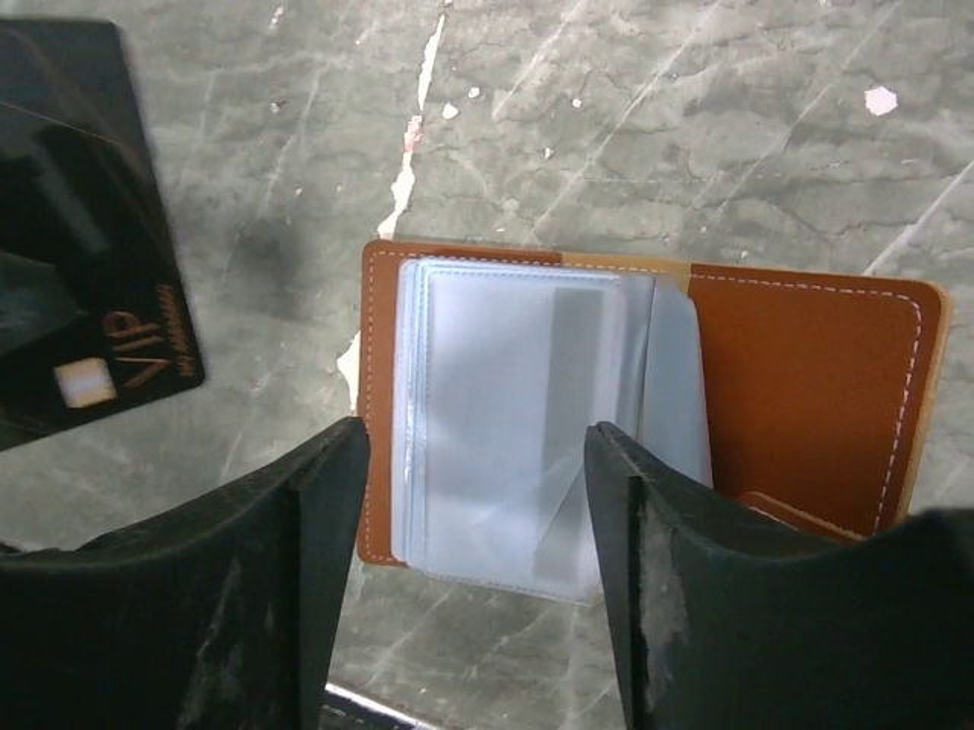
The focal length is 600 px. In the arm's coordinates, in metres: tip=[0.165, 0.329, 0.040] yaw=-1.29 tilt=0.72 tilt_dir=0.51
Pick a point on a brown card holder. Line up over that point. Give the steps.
Brown card holder: pixel (824, 361)
Where the gripper would land: (500, 409)
Gap right in the image ≈ 0.086 m
Gap up in the image ≈ 0.016 m
Image right, in the arm's axes = (cos(yaw), sin(yaw)) = (cos(-1.29), sin(-1.29)) = (0.277, -0.961)
Image up, in the arm's axes = (-sin(yaw), cos(yaw)) = (0.961, 0.277)
Move = gap right * image right + gap up * image up = 0.086 * (0.277, -0.961) + 0.016 * (0.961, 0.277) = (0.039, -0.078) m
Target = tip + move = (0.165, 0.329) + (0.039, -0.078) = (0.204, 0.251) m
Distance to move = sqrt(0.039^2 + (-0.078)^2) = 0.087 m
Lined up before moving (within 0.02 m)? 0.087 >= 0.02, so no
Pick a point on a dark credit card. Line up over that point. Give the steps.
Dark credit card: pixel (96, 326)
Where the gripper would land: (500, 409)
Gap right in the image ≈ -0.086 m
Gap up in the image ≈ 0.027 m
Image right, in the arm's axes = (cos(yaw), sin(yaw)) = (cos(-1.29), sin(-1.29)) = (0.277, -0.961)
Image up, in the arm's axes = (-sin(yaw), cos(yaw)) = (0.961, 0.277)
Move = gap right * image right + gap up * image up = -0.086 * (0.277, -0.961) + 0.027 * (0.961, 0.277) = (0.002, 0.090) m
Target = tip + move = (0.165, 0.329) + (0.002, 0.090) = (0.167, 0.419) m
Distance to move = sqrt(0.002^2 + 0.090^2) = 0.090 m
Lined up before moving (within 0.02 m)? 0.090 >= 0.02, so no
